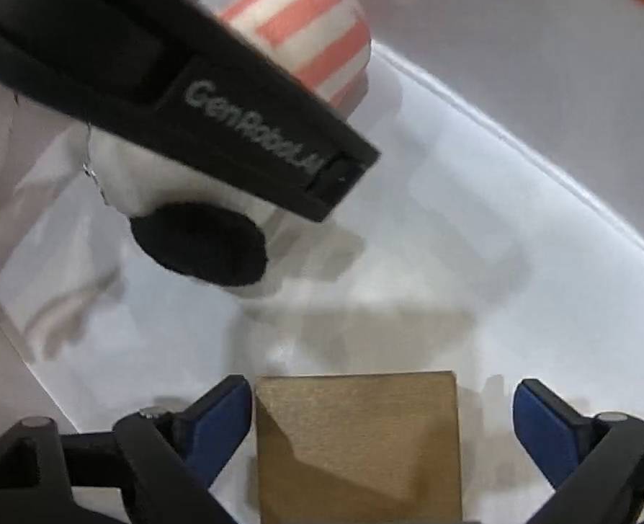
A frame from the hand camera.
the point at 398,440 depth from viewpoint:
16.4 cm
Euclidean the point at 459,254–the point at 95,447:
17.1 cm
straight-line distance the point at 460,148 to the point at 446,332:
8.0 cm
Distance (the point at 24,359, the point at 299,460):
14.3 cm
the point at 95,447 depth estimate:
8.6 cm
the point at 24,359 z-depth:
22.1 cm
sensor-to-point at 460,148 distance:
22.7 cm
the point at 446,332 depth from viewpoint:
21.5 cm
